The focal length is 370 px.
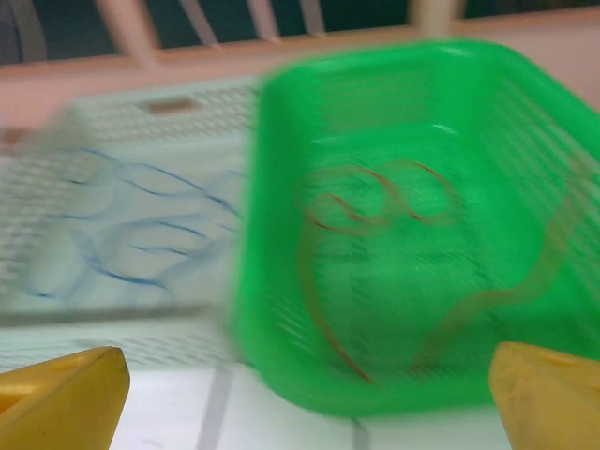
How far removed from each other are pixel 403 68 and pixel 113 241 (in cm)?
36.2

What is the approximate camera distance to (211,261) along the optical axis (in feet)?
1.135

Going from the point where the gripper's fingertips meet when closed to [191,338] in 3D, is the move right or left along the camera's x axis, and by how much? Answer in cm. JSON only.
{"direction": "left", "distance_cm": 7.0}

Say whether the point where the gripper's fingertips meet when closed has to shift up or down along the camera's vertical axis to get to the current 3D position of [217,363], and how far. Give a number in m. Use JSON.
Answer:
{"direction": "down", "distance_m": 0.063}

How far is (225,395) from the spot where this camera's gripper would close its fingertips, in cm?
19.4

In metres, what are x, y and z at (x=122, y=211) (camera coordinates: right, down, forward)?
(-0.200, -0.020, 0.416)

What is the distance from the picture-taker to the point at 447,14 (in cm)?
39.5

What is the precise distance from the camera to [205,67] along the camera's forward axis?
18.17 inches

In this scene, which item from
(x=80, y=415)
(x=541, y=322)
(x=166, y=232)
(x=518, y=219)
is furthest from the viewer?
(x=166, y=232)

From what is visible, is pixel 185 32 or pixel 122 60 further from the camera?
pixel 122 60

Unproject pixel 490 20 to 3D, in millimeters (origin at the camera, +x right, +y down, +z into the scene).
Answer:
(206, -225, 395)

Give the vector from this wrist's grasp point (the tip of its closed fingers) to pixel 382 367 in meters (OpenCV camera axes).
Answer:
(0.056, 0.062, 0.164)

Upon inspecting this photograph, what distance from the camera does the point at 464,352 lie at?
0.256m

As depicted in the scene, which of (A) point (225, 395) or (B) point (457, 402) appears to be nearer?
(B) point (457, 402)

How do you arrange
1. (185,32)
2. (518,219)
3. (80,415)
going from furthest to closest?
(185,32) > (518,219) > (80,415)

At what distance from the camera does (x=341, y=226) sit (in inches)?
14.00

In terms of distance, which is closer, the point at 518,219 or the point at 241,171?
the point at 518,219

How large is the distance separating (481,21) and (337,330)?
36.4 centimetres

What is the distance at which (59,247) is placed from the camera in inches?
15.22

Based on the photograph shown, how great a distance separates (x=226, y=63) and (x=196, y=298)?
0.980 feet

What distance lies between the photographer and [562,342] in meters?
0.244

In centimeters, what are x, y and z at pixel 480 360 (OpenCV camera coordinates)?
(12.3, 9.0, 25.1)

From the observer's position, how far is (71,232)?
1.320 ft

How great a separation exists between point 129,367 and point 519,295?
0.298 meters

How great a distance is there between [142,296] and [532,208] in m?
0.344

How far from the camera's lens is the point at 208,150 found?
479mm

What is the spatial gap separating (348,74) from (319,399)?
35.6cm
